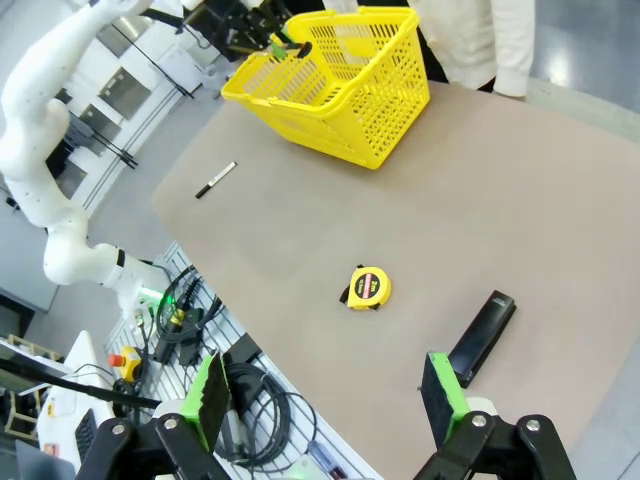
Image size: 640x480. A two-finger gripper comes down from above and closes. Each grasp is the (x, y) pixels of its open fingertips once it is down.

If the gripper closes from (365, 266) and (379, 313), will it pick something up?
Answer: Yes

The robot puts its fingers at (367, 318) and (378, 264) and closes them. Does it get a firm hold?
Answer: Yes

